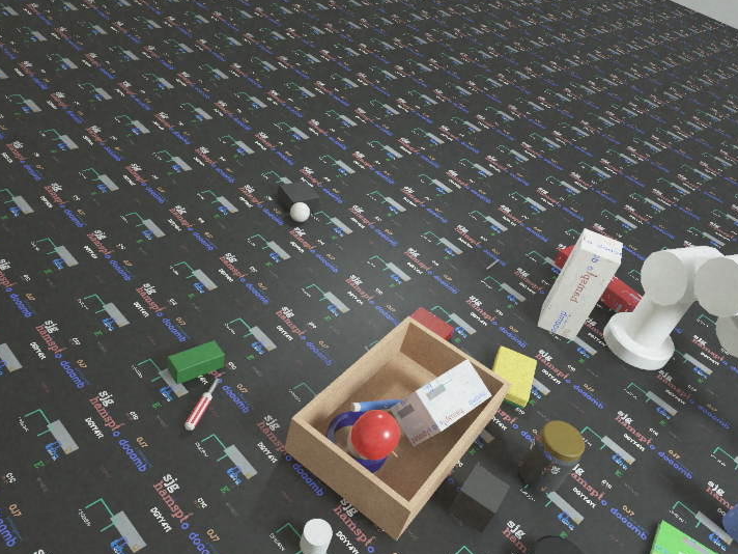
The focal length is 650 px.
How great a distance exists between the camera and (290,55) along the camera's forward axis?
1981 mm

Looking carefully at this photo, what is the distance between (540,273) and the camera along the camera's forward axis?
1404mm

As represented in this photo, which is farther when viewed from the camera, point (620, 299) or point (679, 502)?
point (620, 299)

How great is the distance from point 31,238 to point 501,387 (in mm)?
847

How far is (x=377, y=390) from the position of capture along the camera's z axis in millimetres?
1048

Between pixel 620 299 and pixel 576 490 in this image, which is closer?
pixel 576 490

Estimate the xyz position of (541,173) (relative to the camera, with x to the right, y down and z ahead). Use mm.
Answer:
(459, -274, 1755)

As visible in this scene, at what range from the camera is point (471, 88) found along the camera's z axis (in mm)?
2092

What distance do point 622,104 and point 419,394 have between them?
1.754m

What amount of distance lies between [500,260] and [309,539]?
0.789 m

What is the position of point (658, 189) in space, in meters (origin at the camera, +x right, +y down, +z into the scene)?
(0.805, -0.243, 1.839)

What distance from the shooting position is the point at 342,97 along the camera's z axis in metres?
1.843

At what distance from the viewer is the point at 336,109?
1776 mm

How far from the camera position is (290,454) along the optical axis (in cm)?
92.3

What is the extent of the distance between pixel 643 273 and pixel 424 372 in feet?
1.449

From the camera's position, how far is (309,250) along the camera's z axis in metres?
1.287
